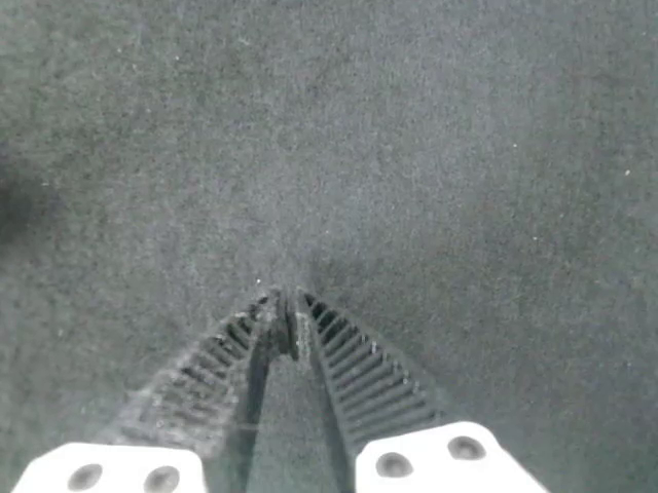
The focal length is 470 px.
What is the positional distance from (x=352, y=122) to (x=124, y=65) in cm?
6.9

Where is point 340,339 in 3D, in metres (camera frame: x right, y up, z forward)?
(0.004, -0.023, 0.106)

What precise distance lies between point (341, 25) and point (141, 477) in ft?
0.41

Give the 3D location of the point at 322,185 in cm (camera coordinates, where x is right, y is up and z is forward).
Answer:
(0.0, 1.6, 13.9)

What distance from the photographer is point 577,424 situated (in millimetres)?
140

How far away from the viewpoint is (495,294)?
0.14m

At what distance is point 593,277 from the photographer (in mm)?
141

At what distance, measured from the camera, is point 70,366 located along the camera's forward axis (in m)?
0.14

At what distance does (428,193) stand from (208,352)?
7.9cm

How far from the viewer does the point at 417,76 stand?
14.1 cm

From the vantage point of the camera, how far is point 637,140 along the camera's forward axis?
142mm

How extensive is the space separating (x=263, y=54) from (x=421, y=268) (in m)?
0.08

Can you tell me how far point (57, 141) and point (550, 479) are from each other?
0.18 meters

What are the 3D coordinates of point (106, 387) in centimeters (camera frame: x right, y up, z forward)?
(-6.3, -4.3, 13.7)

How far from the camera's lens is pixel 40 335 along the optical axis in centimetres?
13.7

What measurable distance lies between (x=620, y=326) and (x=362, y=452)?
4.17 inches

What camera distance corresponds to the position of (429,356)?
140mm

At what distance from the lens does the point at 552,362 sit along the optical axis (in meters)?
0.14
